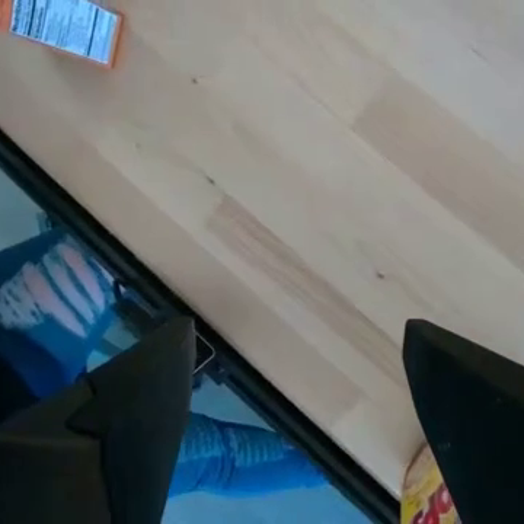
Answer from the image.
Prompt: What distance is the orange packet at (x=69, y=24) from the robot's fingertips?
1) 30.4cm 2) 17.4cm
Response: 1)

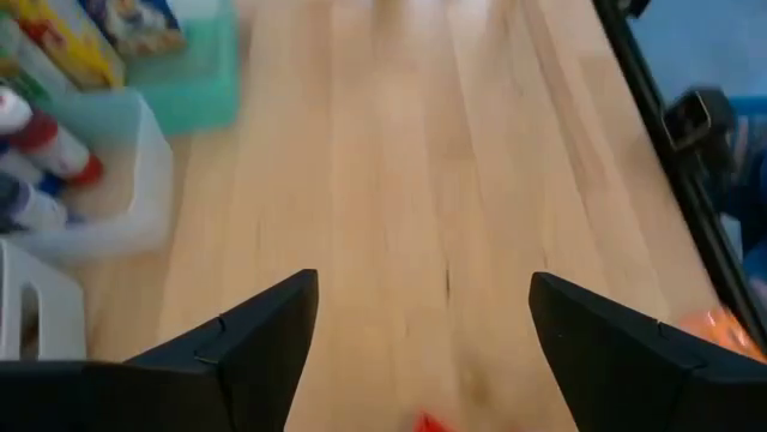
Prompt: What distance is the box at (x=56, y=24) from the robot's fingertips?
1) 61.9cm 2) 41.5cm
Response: 2)

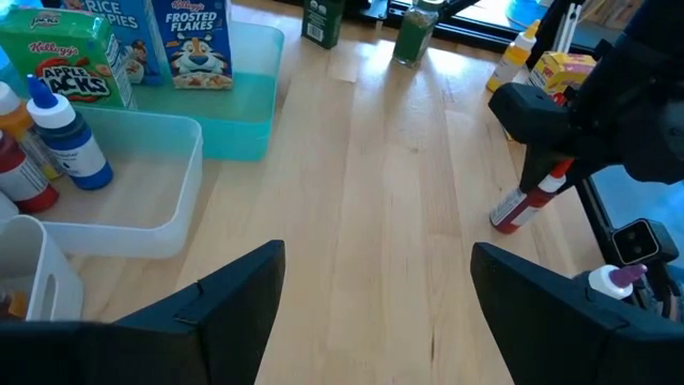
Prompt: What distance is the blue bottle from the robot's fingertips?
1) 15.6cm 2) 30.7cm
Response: 2)

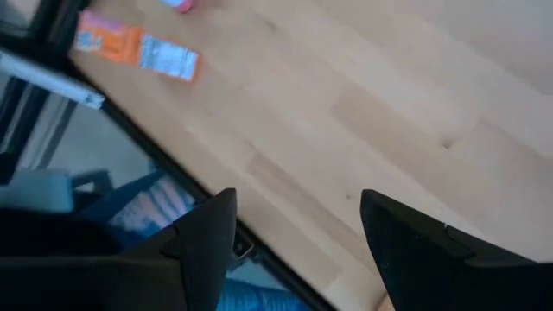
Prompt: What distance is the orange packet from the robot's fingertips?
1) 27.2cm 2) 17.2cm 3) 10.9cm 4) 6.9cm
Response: 1)

